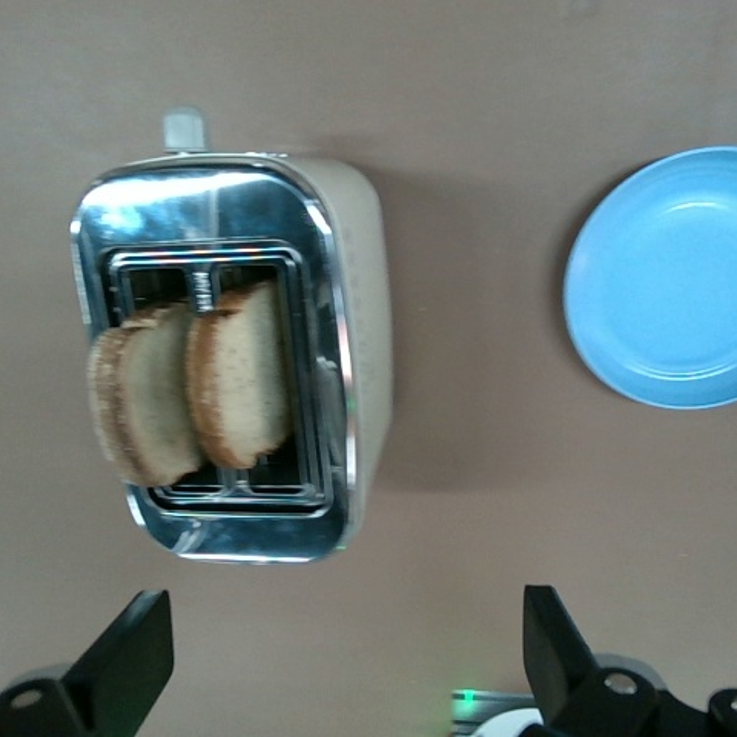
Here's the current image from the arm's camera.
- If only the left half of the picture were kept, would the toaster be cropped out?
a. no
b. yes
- a
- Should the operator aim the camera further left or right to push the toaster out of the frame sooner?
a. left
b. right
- b
